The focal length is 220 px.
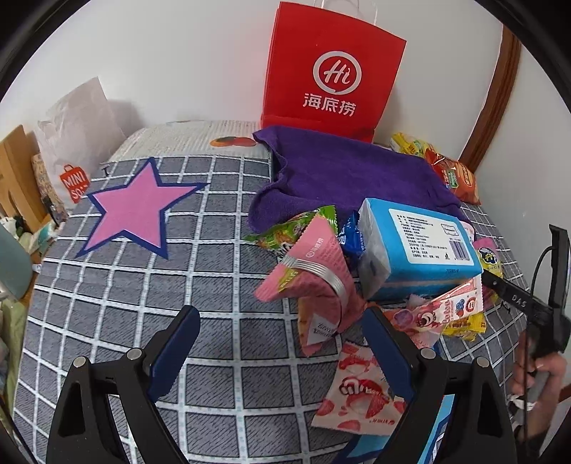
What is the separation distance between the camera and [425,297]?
20.4 centimetres

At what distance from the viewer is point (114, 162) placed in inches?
10.44

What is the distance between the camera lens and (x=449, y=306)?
145 millimetres

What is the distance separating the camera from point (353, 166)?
13.86 inches

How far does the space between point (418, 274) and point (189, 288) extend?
0.201 metres

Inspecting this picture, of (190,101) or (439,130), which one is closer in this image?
(190,101)

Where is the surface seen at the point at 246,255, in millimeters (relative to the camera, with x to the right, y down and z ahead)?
(-34, 8, 209)

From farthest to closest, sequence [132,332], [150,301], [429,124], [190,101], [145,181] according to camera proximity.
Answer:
1. [429,124]
2. [190,101]
3. [145,181]
4. [150,301]
5. [132,332]

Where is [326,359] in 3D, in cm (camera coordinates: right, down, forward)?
(3.5, 9.0, 15.8)

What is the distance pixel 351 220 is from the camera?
0.202 meters

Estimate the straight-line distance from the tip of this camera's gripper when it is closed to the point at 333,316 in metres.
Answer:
0.042

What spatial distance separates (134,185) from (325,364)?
12.33 inches

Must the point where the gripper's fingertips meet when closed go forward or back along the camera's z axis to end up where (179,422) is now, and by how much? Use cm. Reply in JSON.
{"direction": "back", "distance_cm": 2.5}

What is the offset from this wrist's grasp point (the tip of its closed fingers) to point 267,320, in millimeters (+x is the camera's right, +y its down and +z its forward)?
(-11, 25, 42)

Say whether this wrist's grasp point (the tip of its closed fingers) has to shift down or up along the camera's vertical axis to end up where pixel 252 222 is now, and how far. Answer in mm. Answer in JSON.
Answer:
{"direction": "up", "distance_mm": 60}

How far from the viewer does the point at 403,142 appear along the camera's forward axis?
16.83 inches

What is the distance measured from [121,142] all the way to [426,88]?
757 mm

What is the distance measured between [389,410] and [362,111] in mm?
435

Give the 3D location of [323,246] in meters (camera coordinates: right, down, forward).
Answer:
(0.030, -0.001, 0.158)

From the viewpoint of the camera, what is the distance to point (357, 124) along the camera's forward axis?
0.354 metres

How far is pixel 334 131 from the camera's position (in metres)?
0.367

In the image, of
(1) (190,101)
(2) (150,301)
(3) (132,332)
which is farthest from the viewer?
(1) (190,101)

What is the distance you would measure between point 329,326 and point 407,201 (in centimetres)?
27.7

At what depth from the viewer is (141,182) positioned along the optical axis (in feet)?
0.825

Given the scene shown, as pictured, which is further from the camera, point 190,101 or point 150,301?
point 190,101

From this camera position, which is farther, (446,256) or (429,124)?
(429,124)

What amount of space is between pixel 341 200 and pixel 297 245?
0.149 meters
